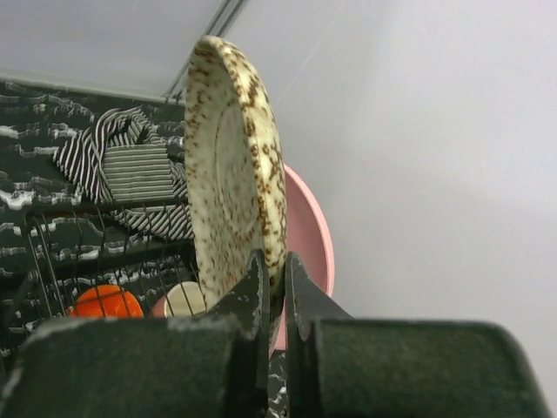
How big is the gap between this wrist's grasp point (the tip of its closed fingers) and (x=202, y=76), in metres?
0.095

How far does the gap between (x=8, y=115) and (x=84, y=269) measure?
290 mm

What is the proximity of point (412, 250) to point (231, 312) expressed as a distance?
1.648 ft

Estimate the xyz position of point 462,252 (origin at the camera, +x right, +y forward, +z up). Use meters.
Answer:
(0.258, 0.484, -0.057)

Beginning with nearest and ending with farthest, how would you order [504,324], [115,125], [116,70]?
[504,324] → [115,125] → [116,70]

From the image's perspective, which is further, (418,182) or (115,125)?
(115,125)

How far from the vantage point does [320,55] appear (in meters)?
0.600

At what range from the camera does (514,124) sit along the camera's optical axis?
0.423 m

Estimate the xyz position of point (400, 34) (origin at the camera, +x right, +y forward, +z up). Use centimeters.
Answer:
(17.7, 50.3, 26.6)

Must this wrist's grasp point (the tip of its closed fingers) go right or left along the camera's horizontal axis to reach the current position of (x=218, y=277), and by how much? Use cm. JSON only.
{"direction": "left", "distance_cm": 3.7}

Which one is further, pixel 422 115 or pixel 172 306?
pixel 422 115

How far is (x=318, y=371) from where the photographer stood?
32 mm

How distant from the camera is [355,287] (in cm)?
61.3

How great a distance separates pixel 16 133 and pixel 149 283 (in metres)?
0.325

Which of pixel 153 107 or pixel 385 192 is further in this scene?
pixel 153 107

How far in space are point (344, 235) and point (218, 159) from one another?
457 millimetres

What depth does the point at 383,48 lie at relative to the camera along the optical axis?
523 mm

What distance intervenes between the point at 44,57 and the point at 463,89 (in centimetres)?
72.9

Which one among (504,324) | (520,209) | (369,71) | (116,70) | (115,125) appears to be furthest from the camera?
(116,70)

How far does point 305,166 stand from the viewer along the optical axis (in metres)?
0.656

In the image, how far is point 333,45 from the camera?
1.903 ft

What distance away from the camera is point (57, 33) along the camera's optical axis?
2.012ft

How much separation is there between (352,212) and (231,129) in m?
0.456

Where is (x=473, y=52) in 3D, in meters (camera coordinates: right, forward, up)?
(0.252, 0.444, 0.211)

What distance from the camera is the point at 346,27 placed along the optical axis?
0.559 meters

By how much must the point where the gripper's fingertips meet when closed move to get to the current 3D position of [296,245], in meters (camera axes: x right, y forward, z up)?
(0.015, 0.176, -0.011)

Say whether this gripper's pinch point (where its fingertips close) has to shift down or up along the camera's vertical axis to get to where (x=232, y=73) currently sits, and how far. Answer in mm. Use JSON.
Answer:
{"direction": "up", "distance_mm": 68}
